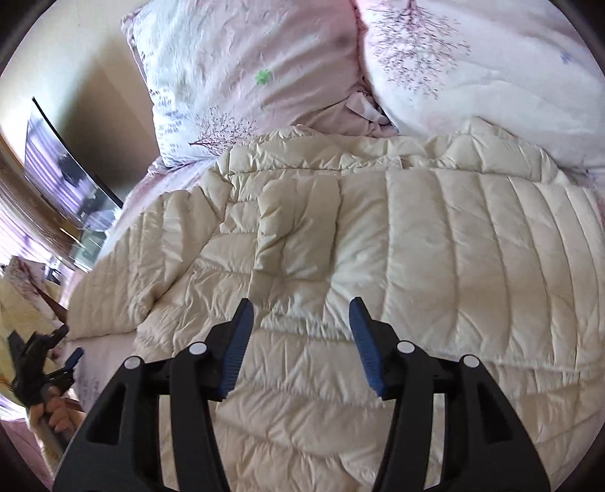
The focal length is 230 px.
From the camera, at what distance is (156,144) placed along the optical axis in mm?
568

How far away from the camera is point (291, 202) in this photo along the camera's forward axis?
6.95 inches

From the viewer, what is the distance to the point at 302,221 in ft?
0.58

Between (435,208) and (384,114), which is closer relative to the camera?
(435,208)

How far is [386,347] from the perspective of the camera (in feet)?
0.25

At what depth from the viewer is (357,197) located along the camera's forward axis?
199 millimetres

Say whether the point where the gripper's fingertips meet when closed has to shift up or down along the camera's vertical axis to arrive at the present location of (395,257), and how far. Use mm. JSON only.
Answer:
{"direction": "up", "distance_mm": 29}

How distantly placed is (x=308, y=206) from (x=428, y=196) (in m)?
0.11

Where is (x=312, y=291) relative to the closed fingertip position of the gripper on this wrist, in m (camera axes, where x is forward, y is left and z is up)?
(0.039, -0.006, 0.005)

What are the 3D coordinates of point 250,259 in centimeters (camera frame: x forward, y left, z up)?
(20.2, 4.6, -1.1)

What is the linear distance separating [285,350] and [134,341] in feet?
0.59

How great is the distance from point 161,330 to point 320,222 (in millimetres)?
184

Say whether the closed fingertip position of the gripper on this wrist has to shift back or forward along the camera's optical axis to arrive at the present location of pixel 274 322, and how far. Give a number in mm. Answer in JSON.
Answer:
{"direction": "forward", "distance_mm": 34}

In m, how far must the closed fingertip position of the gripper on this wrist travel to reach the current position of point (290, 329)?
0.04

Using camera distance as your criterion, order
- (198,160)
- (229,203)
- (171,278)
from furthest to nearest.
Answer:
1. (198,160)
2. (229,203)
3. (171,278)

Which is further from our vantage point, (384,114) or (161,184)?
(161,184)

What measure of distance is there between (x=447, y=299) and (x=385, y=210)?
0.294 ft

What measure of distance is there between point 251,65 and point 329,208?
0.747 feet

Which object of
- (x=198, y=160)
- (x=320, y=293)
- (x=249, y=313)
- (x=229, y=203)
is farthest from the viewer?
(x=198, y=160)

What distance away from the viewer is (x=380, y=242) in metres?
0.17

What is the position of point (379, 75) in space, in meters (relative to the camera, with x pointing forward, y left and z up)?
(0.219, -0.097, 0.216)

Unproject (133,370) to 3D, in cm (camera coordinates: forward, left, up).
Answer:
(5.6, 5.9, -4.3)

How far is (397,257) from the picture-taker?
0.16 m

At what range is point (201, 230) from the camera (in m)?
0.24

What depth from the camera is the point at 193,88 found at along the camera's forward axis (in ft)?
0.86

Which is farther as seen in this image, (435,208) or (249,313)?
(435,208)

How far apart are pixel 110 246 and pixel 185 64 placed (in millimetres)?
371
